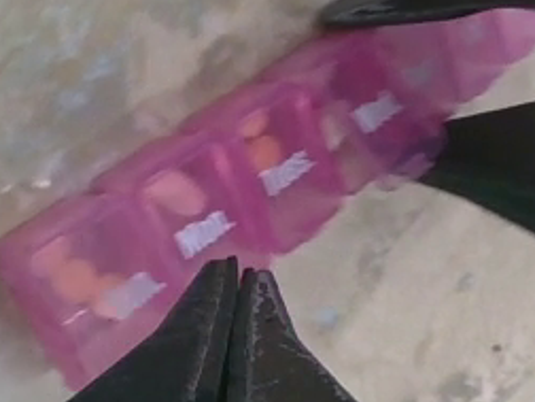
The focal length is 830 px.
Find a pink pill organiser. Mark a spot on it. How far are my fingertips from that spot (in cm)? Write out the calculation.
Where the fingertips would meet: at (237, 280), depth ~ 14.8 cm
Pink pill organiser: at (83, 269), depth ~ 18.2 cm
Forward = object depth - fingertip depth = 18.2 - 14.8 = 3.4 cm
Right of the fingertips ~ -3.6 cm
Down from the fingertips ~ 0.3 cm
Straight-line distance = sqrt(forward**2 + right**2 + down**2) = sqrt(3.4**2 + (-3.6)**2 + 0.3**2) = 5.0 cm
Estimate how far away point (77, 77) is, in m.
0.195
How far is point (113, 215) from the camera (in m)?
0.185
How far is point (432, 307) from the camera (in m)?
0.283
